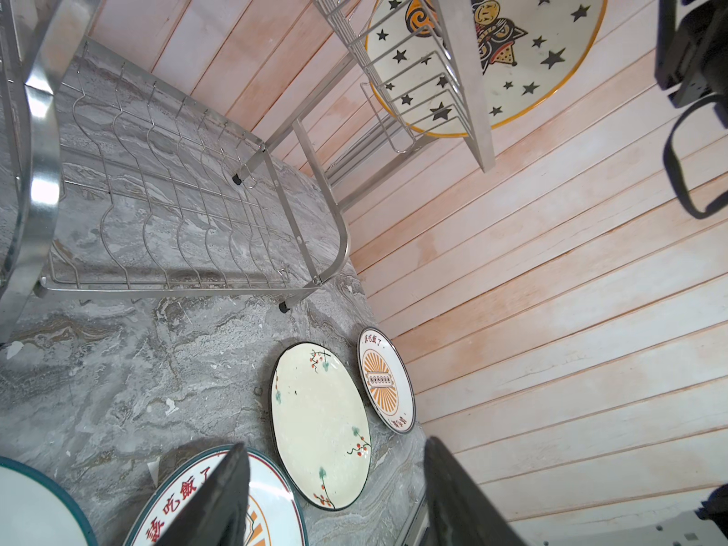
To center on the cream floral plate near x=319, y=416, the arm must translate left.
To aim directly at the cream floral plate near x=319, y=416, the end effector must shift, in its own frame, down.
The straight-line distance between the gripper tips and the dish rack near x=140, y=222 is 342 mm.
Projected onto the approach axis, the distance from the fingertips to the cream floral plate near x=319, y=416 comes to 235 mm.
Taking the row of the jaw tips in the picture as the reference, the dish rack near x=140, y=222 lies above it.
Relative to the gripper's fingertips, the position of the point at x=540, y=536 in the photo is lower.
